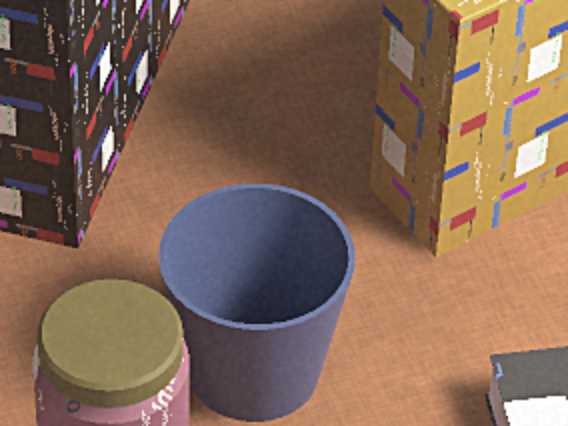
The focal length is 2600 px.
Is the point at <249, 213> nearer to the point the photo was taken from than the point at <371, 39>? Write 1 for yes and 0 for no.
1
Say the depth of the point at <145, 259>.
The camera is 1.28 m from the point at <145, 259>.
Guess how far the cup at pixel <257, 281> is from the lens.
Looks like 1.24 m.
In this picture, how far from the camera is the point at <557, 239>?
It's 1.30 m away.
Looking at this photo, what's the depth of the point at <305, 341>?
Around 1.16 m.
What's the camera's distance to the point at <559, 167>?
Approximately 1.30 m.
